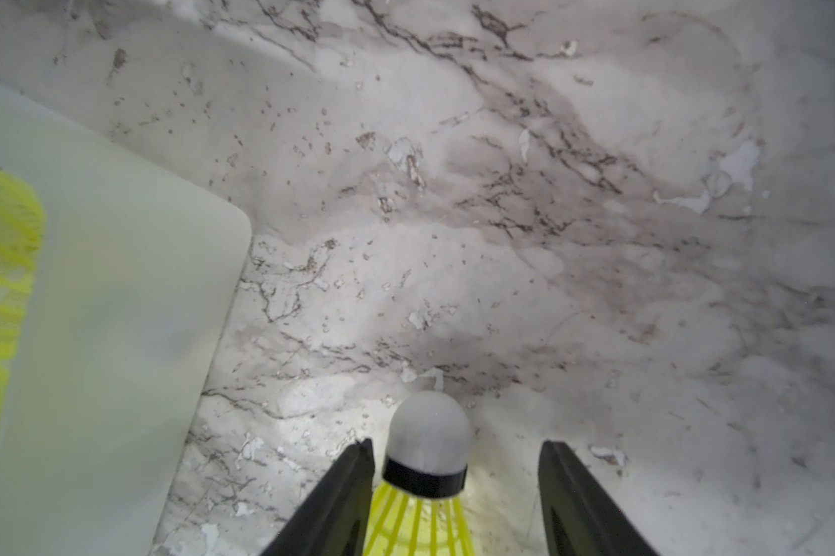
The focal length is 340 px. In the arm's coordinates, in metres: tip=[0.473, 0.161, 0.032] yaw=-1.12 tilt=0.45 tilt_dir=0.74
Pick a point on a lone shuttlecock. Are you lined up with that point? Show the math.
Lone shuttlecock: at (426, 444)
Where the gripper would land: (448, 466)
Error right in the image ≈ -0.007 m
Error up in the image ≈ 0.007 m
Image right, in the arm's axes = (cos(yaw), sin(yaw)) = (cos(-1.12), sin(-1.12)) = (0.436, -0.900)
Image up, in the arm's axes = (-sin(yaw), cos(yaw)) = (0.900, 0.436)
Move = error right × image right + error up × image up = -0.007 × (0.436, -0.900) + 0.007 × (0.900, 0.436) = (0.003, 0.009) m
New position = tip + move = (0.473, 0.161) + (0.003, 0.009) = (0.476, 0.170) m
Length of the move = √(0.003² + 0.009²) = 0.009 m
Lined up (within 0.02 m)? 0.009 < 0.02, so yes
